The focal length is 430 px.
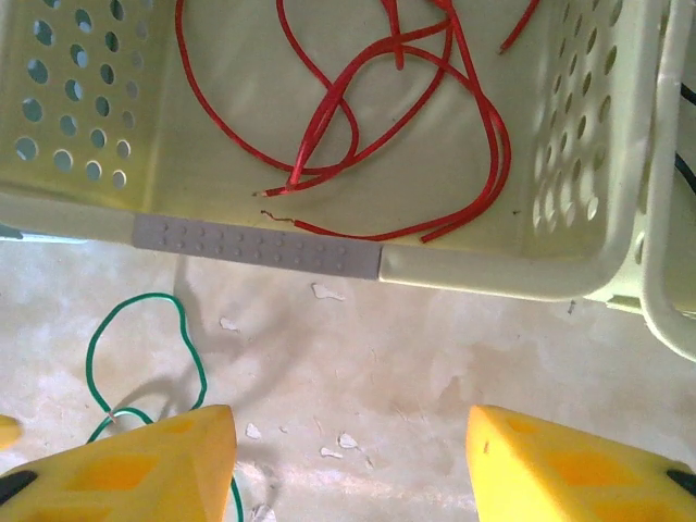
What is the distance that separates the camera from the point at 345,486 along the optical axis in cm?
20.2

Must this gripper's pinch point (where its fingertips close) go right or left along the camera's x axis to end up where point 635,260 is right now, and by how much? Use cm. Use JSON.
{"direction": "right", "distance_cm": 7.4}

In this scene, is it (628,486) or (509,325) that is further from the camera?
(509,325)

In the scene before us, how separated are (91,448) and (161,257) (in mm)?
167

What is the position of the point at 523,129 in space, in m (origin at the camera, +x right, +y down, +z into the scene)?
(0.079, -0.061, 0.192)

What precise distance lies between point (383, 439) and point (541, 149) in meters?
0.150

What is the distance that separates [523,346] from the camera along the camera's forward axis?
0.192 metres

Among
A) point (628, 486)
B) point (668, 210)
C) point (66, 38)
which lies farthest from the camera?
point (66, 38)

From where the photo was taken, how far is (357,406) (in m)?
0.203

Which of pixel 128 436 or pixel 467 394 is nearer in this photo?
pixel 128 436

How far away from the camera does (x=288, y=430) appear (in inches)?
8.19

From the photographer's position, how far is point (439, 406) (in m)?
0.197

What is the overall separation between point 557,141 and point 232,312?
166 millimetres

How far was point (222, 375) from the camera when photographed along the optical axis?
215 mm

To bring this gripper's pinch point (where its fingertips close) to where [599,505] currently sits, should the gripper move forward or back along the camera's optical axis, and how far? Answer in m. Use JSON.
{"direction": "back", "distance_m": 0.036}

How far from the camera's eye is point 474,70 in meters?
0.197

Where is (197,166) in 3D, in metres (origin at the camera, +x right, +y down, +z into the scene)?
(-0.077, -0.051, 0.219)

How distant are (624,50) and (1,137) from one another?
0.663 feet

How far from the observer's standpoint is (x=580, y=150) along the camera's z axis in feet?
0.463

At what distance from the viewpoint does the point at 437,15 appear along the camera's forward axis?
7.91 inches

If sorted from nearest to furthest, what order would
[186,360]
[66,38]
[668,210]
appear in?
[668,210] → [66,38] → [186,360]

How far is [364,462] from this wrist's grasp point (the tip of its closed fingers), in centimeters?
12.2

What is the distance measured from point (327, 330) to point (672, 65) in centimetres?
15.9

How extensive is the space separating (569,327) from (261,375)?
146mm

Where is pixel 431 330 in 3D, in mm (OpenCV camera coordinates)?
(39, 30, 199)

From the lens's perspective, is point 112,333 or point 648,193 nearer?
point 648,193

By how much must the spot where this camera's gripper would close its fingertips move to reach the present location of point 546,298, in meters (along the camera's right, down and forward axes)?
(0.053, -0.026, 0.022)
